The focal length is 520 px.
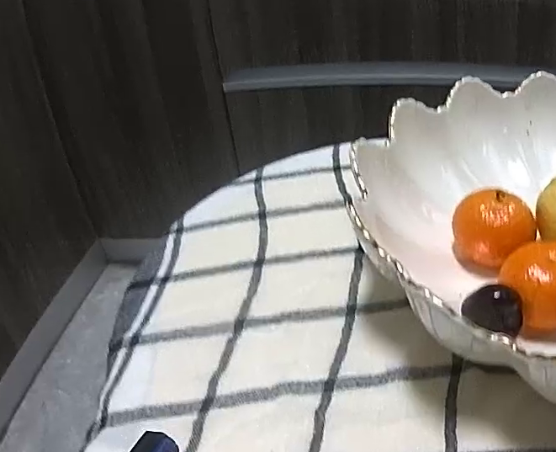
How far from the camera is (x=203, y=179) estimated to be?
39.41 inches

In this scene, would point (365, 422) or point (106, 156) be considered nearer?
point (365, 422)

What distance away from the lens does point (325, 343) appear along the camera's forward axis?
26.2 centimetres

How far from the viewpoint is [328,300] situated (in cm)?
28.9

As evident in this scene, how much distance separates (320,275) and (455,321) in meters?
0.137

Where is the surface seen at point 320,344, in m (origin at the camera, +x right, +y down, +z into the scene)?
(0.021, 0.061, 0.262)

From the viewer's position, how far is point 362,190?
0.891ft

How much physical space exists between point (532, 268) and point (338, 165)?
219 millimetres

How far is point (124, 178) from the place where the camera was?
104.7 cm

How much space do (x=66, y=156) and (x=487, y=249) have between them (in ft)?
3.241

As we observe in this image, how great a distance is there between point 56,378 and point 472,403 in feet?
3.082

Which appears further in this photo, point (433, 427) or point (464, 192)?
point (464, 192)

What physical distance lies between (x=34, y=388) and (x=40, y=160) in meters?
0.450

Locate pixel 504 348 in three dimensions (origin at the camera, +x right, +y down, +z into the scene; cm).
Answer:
(8.3, 4.4, 17.3)

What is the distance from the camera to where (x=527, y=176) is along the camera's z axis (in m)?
0.344

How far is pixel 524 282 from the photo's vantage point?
0.220 m

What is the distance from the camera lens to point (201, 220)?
38.4 cm

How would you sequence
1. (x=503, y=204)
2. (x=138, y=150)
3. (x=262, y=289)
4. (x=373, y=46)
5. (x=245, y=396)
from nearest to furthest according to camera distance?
(x=245, y=396), (x=503, y=204), (x=262, y=289), (x=373, y=46), (x=138, y=150)

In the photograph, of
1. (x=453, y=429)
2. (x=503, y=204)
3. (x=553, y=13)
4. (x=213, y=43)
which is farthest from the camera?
(x=213, y=43)

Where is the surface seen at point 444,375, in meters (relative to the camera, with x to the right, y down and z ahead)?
(0.079, 0.071, 0.230)

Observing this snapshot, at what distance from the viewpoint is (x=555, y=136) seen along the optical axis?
346 millimetres

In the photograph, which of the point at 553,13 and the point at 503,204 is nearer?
the point at 503,204

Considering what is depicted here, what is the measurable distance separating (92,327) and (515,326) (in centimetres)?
100.1
